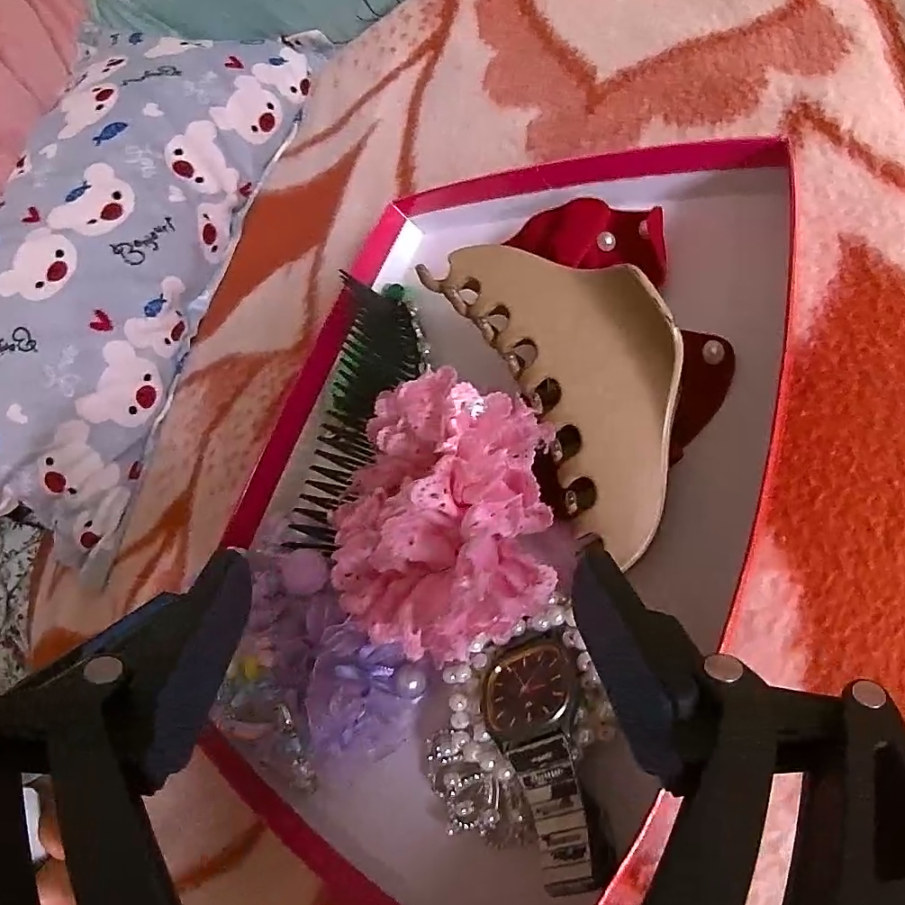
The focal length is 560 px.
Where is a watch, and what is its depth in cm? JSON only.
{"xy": [532, 682], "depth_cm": 13.9}
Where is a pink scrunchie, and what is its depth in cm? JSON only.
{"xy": [432, 567], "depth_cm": 15.4}
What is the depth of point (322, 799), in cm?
17.4
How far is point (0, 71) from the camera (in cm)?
39.8
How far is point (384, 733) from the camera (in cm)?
16.6
